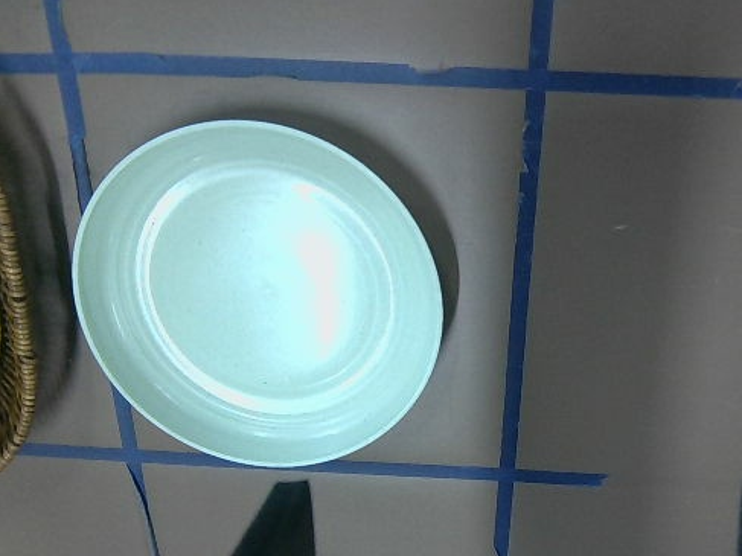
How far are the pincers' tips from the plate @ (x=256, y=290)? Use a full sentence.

The plate @ (x=256, y=290) sits 0.275 metres from the gripper's fingertips.

